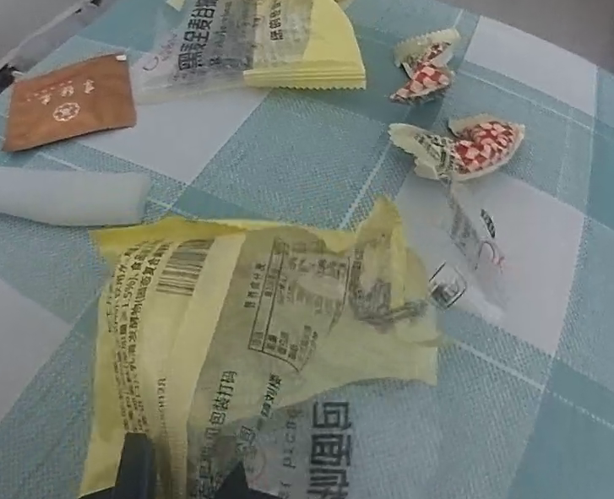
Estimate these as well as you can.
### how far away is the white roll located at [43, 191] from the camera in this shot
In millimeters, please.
It's 179 mm away.

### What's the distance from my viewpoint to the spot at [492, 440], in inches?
Roughly 5.6 in.

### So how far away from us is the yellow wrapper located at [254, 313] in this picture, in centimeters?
12.7 cm.

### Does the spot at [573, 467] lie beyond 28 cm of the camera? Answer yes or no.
no

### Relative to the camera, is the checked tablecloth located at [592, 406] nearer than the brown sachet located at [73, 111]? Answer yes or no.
yes

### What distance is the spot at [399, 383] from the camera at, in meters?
Close to 0.151 m.

